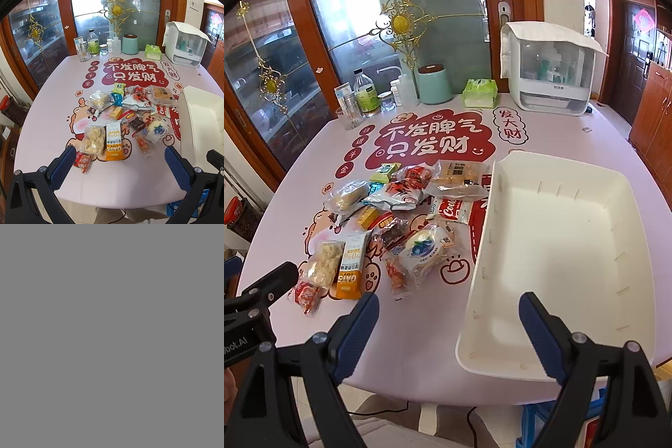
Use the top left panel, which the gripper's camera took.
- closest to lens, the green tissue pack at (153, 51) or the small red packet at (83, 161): The small red packet.
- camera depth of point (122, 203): 19.8 cm.
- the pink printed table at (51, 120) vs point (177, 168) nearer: Point (177, 168).
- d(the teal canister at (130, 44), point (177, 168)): 69.9 cm.
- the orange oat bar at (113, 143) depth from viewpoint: 28.4 cm.
